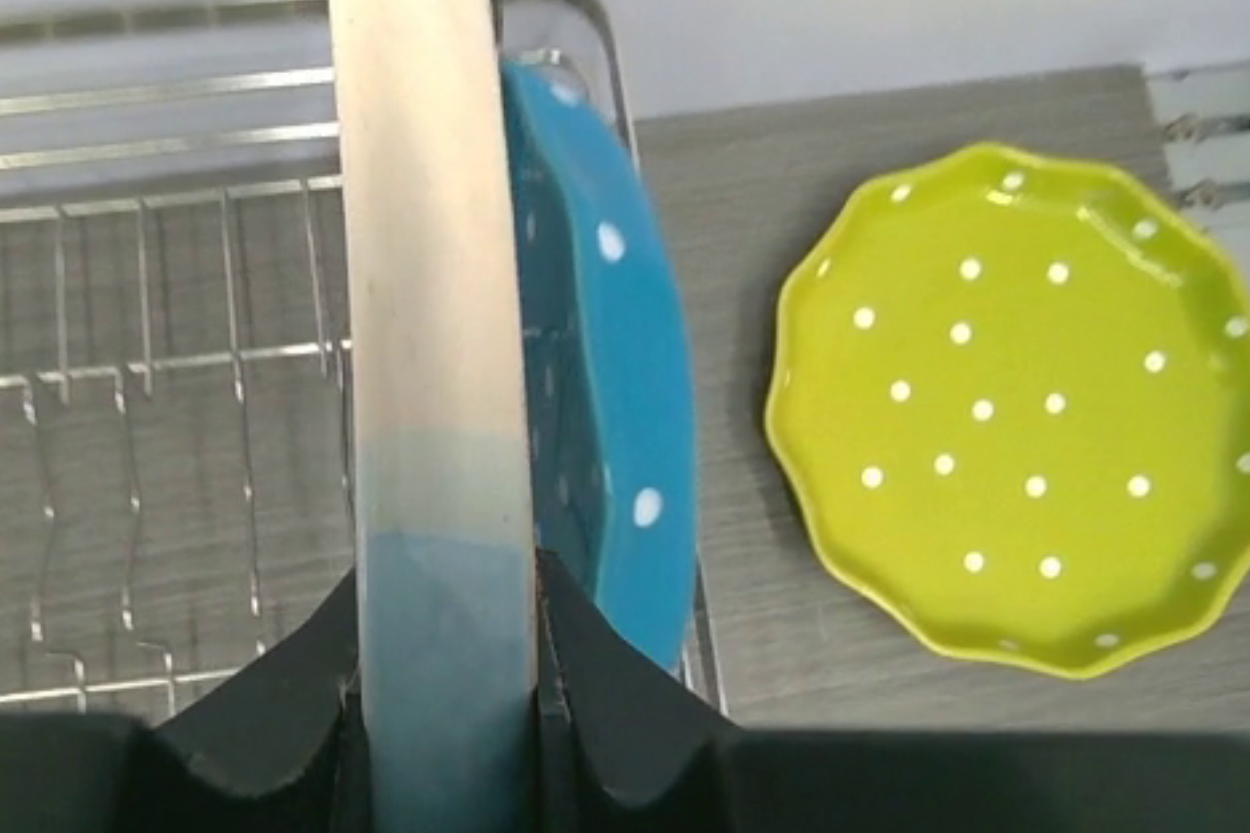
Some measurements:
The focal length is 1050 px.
The breadth of the plate seen at [1031, 395] is about 190 mm.
In this image, the depth of the plate seen at [1031, 395] is roughly 391 mm.
